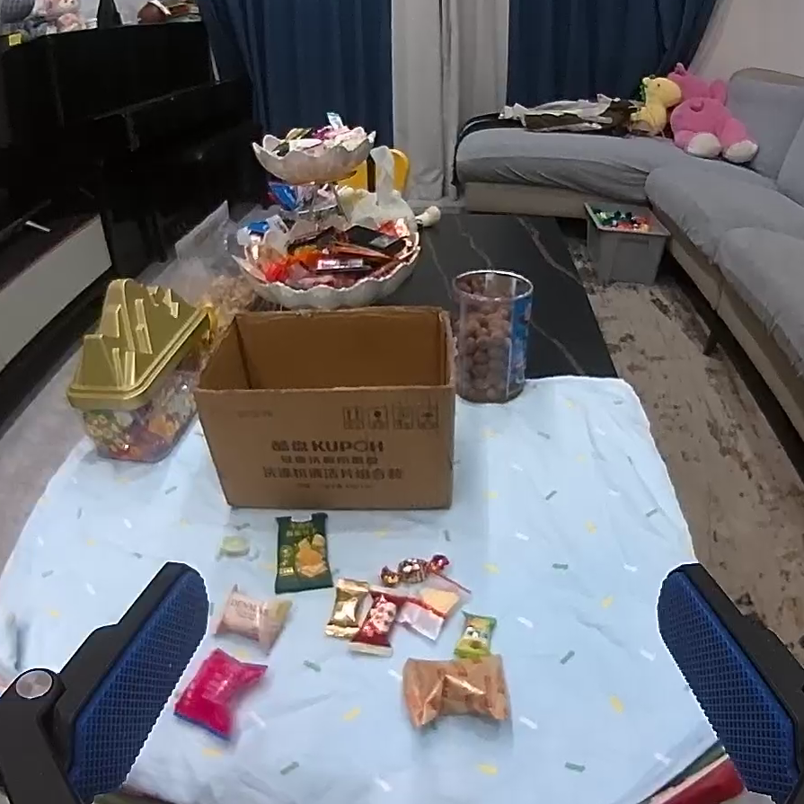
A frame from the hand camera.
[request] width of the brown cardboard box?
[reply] About 22.8 cm
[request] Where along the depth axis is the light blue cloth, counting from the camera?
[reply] About 52.4 cm
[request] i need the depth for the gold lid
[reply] About 59.2 cm
